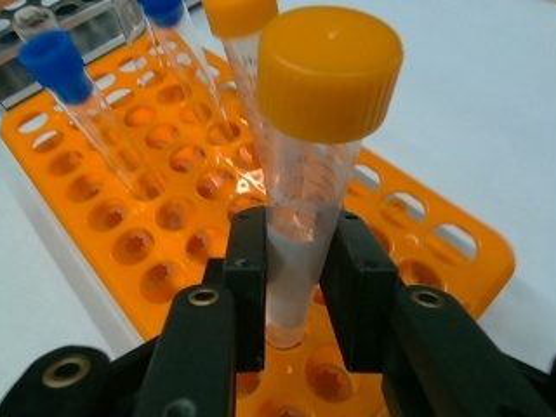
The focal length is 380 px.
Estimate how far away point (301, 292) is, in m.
0.090
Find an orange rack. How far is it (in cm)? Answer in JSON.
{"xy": [148, 238], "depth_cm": 16.3}
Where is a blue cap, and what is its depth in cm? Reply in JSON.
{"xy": [49, 56], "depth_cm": 11.1}
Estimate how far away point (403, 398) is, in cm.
6.6
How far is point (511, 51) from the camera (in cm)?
27.2
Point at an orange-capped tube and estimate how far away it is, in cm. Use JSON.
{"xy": [330, 54], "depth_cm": 4.7}
